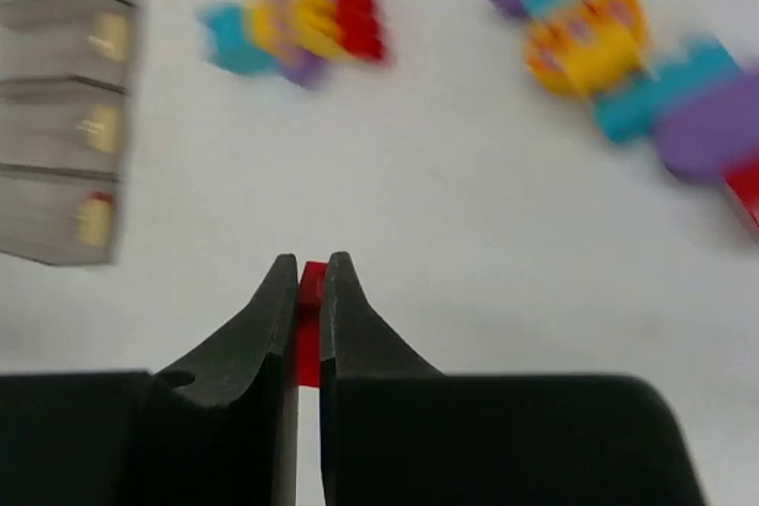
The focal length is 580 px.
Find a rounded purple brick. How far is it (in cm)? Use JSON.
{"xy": [743, 116], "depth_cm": 25.7}
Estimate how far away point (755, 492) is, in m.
0.280
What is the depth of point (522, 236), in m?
0.346
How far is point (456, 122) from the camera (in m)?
0.372
